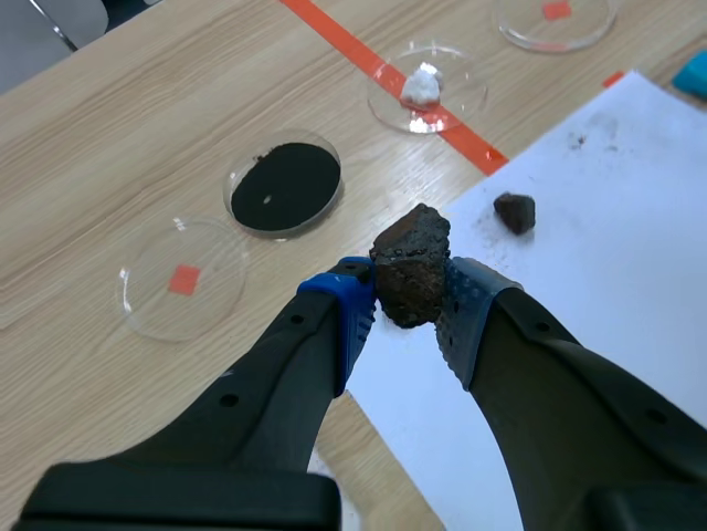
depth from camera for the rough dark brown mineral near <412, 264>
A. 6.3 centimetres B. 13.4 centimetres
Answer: B
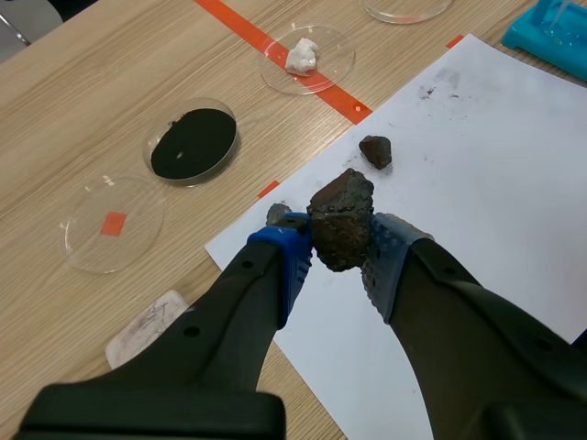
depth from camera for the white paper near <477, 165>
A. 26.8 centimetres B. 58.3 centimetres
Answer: A
